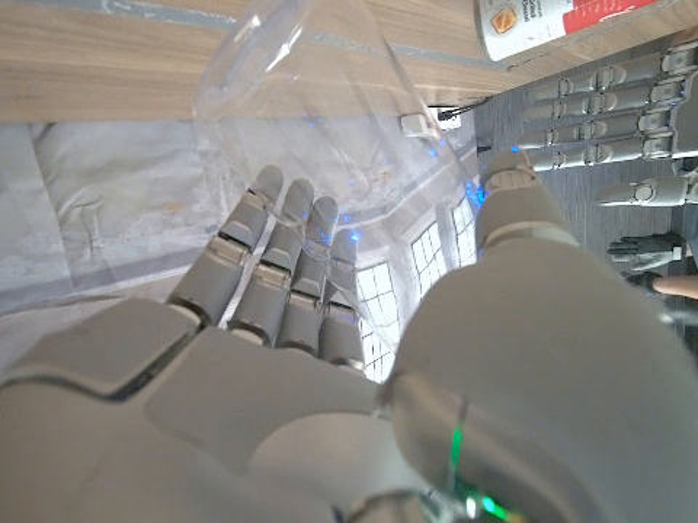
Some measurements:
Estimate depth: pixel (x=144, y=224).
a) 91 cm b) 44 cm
b
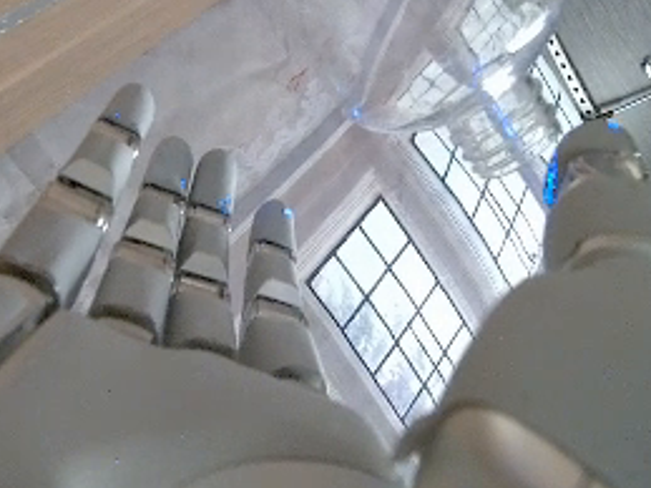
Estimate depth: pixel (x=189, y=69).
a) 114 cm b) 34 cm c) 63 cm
c
